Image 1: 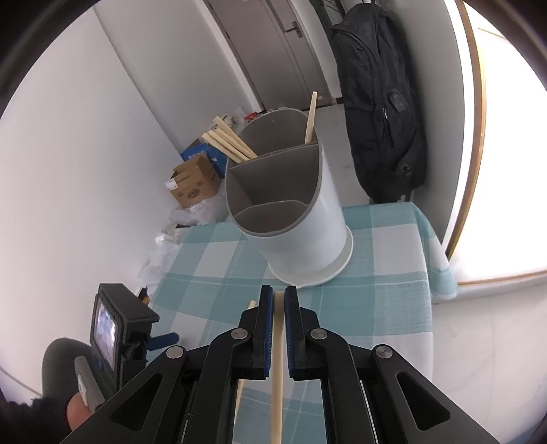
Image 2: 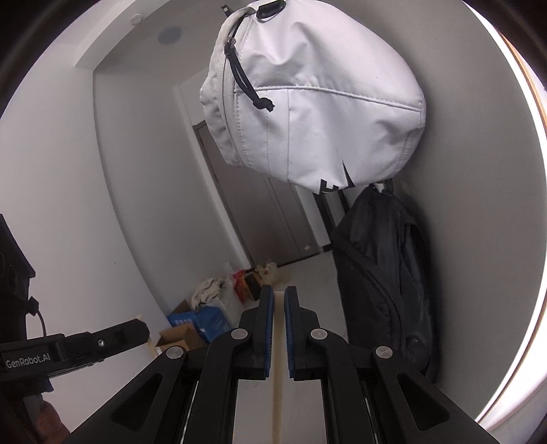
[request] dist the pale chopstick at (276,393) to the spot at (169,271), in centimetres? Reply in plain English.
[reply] Going straight from the pale chopstick at (276,393) to the spot at (169,271) covers 151 centimetres.
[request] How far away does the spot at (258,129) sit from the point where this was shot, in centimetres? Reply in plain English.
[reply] The z-distance from the camera to the spot at (258,129) is 17 centimetres.
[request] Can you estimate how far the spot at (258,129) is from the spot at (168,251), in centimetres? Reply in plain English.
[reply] Between the spot at (168,251) and the spot at (258,129), the distance is 152 centimetres.
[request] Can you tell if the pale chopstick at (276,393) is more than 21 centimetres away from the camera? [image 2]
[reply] No.
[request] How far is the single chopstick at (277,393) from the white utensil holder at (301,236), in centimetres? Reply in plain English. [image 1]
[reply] The direct distance between the single chopstick at (277,393) and the white utensil holder at (301,236) works out to 13 centimetres.
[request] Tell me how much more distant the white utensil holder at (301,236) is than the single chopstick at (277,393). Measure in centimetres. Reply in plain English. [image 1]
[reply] The front-to-back separation from the single chopstick at (277,393) back to the white utensil holder at (301,236) is 8 centimetres.
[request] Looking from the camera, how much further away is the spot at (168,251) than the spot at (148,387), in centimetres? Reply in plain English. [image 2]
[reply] The difference in camera distance, the spot at (168,251) minus the spot at (148,387), is 139 centimetres.
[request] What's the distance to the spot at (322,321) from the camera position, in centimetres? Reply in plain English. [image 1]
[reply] The distance from the camera to the spot at (322,321) comes out to 22 centimetres.
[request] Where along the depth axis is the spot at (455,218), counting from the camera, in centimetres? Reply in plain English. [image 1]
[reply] From the look of it, the spot at (455,218) is 26 centimetres from the camera.
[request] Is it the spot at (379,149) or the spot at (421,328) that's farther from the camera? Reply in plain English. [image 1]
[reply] Checking the spot at (379,149) against the spot at (421,328), the farther from the camera turns out to be the spot at (379,149).
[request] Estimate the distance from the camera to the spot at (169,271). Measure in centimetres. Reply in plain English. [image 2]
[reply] From the look of it, the spot at (169,271) is 138 centimetres from the camera.
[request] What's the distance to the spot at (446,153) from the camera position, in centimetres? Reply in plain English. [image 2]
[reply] The distance from the camera to the spot at (446,153) comes out to 14 centimetres.
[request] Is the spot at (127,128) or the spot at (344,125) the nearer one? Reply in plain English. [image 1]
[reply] Between the spot at (127,128) and the spot at (344,125), the lens is nearest to the spot at (127,128).
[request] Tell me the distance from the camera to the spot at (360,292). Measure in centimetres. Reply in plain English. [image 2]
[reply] From the look of it, the spot at (360,292) is 24 centimetres from the camera.
